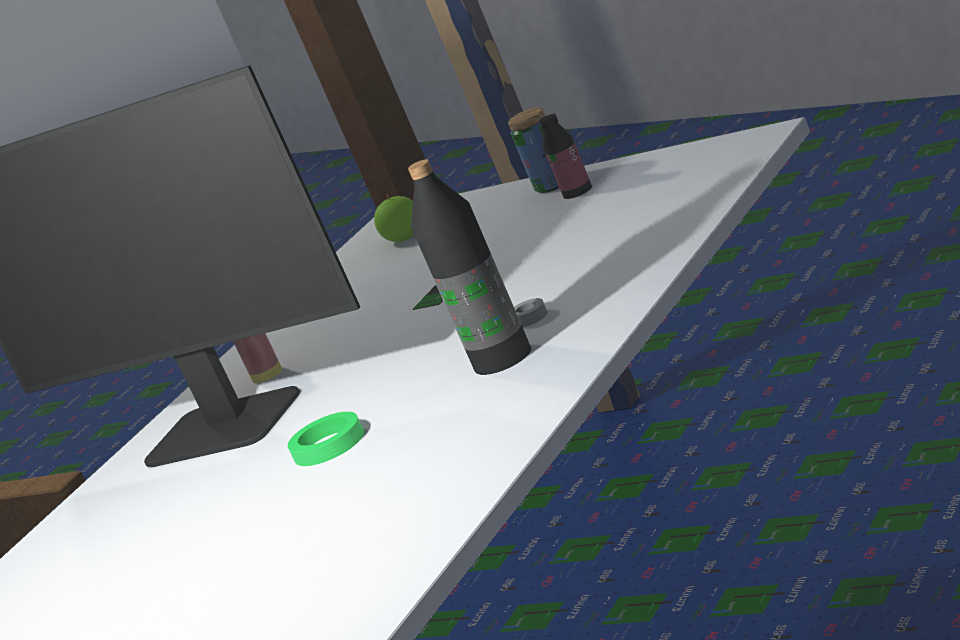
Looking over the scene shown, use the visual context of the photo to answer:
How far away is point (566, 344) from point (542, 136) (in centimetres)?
73.7

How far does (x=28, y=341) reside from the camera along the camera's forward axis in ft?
10.350

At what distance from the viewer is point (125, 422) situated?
6.254 m

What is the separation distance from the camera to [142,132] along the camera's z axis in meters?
2.911

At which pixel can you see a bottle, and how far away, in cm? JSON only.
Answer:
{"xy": [466, 274], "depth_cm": 282.8}

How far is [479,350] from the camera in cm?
287.2

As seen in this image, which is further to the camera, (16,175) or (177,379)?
(177,379)

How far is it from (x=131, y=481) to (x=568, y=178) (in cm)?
91.5

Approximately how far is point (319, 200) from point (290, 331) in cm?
435.7

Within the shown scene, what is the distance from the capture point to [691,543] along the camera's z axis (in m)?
4.130

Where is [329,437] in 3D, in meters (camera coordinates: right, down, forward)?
(-0.214, 0.167, 2.908)

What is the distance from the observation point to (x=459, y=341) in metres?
3.055

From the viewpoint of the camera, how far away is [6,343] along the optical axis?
3171 millimetres

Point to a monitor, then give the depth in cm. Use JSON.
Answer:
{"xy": [163, 252], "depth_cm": 299.5}

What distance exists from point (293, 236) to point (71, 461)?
339.5 centimetres

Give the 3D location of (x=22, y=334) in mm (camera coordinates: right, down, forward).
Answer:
(-704, 22, 3152)

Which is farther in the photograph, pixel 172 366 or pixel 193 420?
pixel 172 366

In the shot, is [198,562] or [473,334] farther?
[473,334]

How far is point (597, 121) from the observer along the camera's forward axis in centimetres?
714.7
